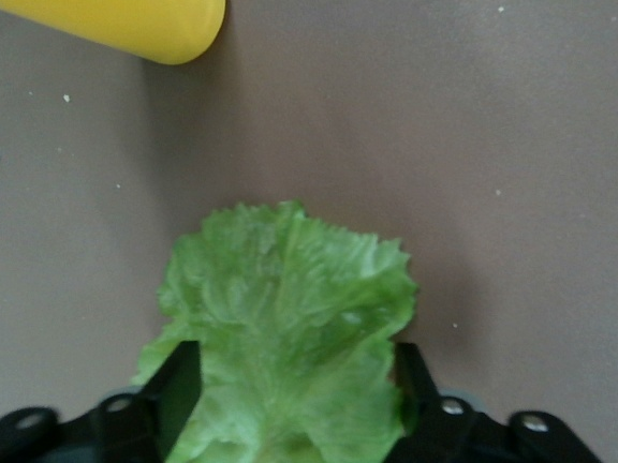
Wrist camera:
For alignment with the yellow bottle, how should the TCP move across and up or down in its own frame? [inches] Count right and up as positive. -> [-1.8, +5.0]
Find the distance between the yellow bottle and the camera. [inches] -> 5.0
